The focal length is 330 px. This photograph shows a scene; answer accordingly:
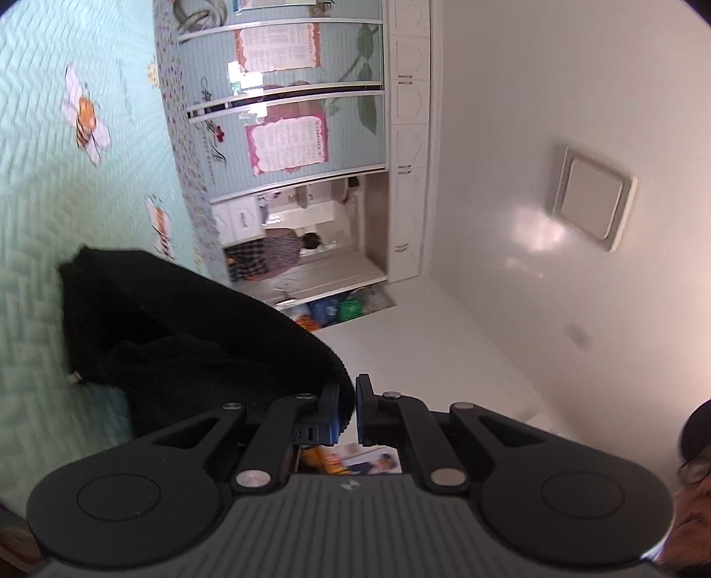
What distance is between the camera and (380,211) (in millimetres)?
3219

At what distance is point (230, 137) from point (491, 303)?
2.54 meters

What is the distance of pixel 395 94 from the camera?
2388mm

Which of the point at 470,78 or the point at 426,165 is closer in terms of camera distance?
the point at 470,78

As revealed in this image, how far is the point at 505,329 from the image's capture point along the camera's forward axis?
2.59 meters

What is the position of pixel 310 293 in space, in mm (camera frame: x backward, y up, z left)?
(-3219, 80, 392)

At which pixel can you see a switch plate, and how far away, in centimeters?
(591, 200), 145.0 centimeters

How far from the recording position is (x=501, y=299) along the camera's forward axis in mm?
2563

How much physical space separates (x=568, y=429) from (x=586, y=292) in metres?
1.09

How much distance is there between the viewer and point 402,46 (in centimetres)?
212.4

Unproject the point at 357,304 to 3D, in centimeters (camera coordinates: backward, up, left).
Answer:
(-332.1, -3.4, -6.6)

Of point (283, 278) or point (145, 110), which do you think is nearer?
point (145, 110)

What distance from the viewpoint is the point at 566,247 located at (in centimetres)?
177.6

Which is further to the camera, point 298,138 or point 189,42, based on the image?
point 298,138

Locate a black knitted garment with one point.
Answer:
[186, 337]

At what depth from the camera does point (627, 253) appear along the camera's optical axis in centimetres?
133.7

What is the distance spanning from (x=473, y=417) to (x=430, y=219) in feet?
11.11

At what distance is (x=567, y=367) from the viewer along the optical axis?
196.5 cm

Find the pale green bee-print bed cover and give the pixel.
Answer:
(40,177)

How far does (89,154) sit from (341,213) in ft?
10.76
